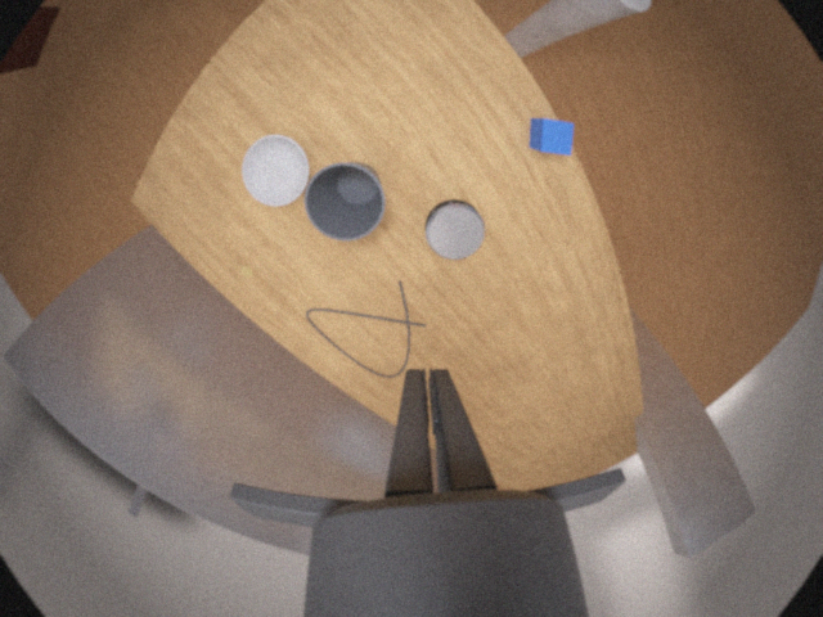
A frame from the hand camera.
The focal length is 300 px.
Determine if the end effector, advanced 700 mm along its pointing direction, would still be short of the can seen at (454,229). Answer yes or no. No
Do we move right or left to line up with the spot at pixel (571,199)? Right
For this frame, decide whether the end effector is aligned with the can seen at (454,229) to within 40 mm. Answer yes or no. No
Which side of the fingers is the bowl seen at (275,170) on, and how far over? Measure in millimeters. 194 mm to the left
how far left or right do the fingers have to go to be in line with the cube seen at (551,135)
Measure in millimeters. 177 mm to the right
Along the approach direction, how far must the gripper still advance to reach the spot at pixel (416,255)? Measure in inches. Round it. 13 in
